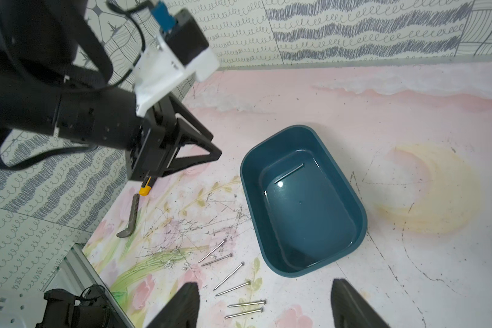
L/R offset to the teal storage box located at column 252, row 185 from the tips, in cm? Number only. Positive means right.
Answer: -2.5
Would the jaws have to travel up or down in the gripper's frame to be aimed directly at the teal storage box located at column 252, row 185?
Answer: down
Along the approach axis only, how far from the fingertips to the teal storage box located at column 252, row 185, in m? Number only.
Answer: 0.304
